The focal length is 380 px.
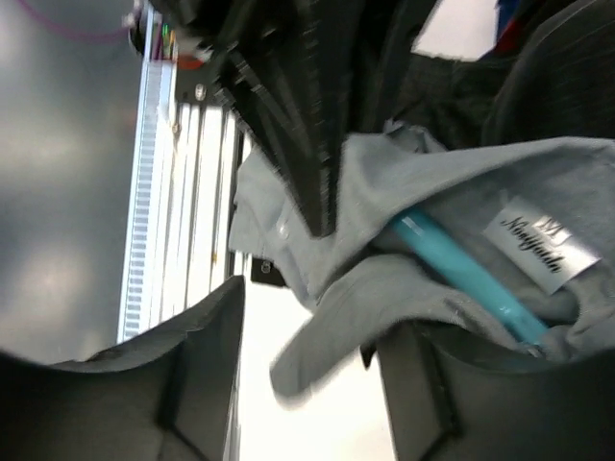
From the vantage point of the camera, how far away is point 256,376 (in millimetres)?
457

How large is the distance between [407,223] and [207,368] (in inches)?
2.85

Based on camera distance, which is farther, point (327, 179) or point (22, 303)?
point (22, 303)

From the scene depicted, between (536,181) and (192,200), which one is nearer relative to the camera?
(536,181)

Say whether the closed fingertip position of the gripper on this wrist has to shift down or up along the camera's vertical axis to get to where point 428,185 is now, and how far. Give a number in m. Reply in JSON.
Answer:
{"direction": "up", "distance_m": 0.034}

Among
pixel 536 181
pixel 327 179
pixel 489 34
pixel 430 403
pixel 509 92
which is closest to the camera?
pixel 430 403

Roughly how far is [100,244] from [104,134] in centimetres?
14.1

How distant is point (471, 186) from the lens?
0.12 m

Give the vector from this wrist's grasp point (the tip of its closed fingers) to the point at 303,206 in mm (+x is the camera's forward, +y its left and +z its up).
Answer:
(11, 2, 32)

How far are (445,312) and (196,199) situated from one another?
42.0cm

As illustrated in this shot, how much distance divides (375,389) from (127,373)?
1.440ft

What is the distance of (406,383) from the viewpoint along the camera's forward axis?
9.5 cm

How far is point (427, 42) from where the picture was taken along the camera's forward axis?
0.47 meters

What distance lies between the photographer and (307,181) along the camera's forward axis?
153mm

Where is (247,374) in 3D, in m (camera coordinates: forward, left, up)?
(0.458, 0.078, -0.170)

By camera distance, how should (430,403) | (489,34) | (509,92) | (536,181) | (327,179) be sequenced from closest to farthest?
(430,403), (536,181), (327,179), (509,92), (489,34)

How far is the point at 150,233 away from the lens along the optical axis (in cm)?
47.1

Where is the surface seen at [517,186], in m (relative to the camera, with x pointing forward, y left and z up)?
(0.113, -0.062, 0.015)

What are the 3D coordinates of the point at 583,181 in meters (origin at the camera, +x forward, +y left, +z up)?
(0.103, -0.076, 0.015)

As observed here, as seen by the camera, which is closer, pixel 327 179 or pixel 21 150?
pixel 327 179

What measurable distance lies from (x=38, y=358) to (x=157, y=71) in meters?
0.40

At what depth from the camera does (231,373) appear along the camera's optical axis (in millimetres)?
123

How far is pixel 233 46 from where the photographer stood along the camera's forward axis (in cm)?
13.3

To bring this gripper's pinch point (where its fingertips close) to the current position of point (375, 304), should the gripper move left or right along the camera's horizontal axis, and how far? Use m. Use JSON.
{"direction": "right", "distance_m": 0.021}

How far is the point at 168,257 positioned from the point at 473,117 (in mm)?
377

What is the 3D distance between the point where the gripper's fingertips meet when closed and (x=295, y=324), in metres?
0.32

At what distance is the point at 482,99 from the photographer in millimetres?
332
